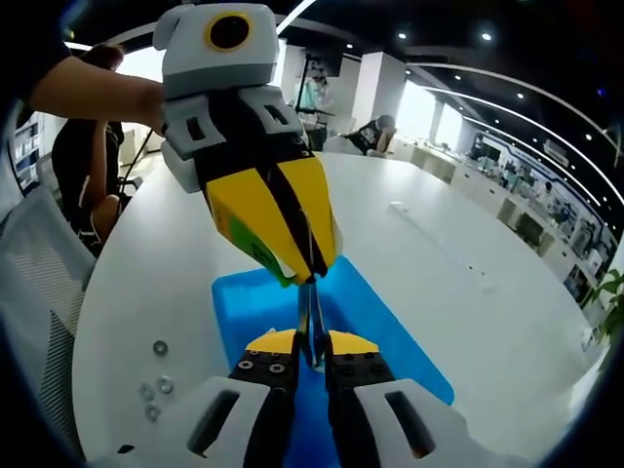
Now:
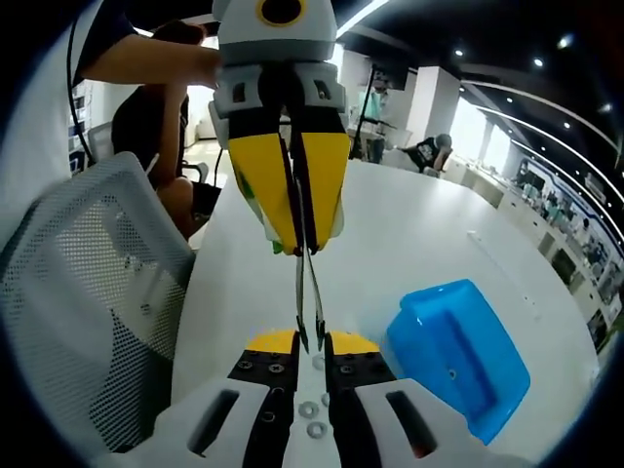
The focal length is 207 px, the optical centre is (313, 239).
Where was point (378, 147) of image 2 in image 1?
[321, 137]
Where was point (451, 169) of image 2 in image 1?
[399, 149]
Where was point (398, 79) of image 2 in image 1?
[332, 66]
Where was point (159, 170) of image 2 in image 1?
[91, 193]
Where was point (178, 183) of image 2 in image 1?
[108, 201]
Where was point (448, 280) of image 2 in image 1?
hidden
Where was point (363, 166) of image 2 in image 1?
hidden
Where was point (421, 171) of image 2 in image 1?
[365, 154]
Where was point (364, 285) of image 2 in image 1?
[221, 275]
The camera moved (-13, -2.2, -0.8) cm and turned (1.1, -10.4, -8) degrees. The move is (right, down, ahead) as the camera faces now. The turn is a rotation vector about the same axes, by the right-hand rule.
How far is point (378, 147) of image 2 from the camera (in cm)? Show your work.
Same point in image 1: (321, 137)
Lens distortion: too large to triangulate
Depth ≈ 210.2 cm
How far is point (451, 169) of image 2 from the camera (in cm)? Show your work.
Same point in image 1: (399, 149)
Lens distortion: too large to triangulate
Depth ≈ 252.4 cm
